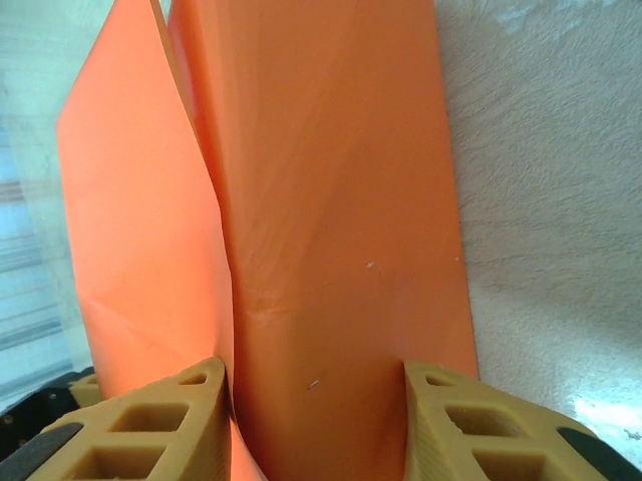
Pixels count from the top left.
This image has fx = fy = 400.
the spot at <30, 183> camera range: 20.9 inches.
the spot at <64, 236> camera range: 18.1 inches.
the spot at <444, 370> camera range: 3.4 inches.
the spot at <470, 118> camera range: 4.2 inches.
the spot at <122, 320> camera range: 5.2 inches.
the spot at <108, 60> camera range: 4.3 inches.
